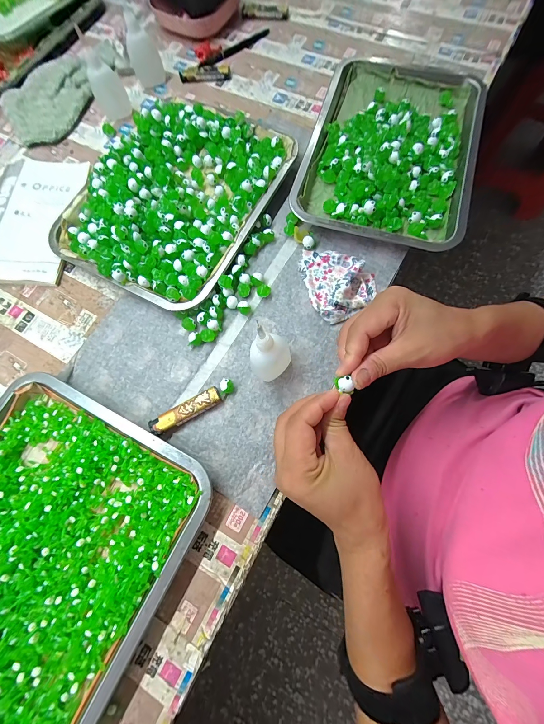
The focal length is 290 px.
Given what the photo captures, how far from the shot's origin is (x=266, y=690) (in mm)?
791

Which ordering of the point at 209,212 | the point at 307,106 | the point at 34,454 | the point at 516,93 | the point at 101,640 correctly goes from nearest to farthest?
1. the point at 101,640
2. the point at 34,454
3. the point at 209,212
4. the point at 307,106
5. the point at 516,93

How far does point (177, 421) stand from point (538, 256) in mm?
1323

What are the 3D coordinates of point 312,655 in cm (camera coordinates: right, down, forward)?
(11.4, 83.0, 81.1)

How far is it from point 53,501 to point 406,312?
1.236ft

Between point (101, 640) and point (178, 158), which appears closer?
point (101, 640)

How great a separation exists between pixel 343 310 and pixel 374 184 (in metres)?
0.164

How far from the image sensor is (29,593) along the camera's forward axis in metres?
0.268

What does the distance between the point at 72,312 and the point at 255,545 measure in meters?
0.348

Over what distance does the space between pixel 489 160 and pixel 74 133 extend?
124.2cm

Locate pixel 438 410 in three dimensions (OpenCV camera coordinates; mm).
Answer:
(194, 57, 336)

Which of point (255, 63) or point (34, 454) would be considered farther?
point (255, 63)

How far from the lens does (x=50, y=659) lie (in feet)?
0.842

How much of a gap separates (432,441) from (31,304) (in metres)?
0.512

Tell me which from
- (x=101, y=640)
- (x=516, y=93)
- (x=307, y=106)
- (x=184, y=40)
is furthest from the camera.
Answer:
(x=516, y=93)

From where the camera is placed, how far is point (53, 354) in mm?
348

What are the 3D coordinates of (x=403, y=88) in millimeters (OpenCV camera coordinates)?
(184, -384, 402)

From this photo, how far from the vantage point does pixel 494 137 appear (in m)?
0.902

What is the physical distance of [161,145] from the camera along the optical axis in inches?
15.90

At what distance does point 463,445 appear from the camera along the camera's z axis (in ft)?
0.939

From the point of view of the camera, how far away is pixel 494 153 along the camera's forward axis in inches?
38.64

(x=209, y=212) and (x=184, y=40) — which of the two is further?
(x=184, y=40)

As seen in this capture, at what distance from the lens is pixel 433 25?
40.8 cm
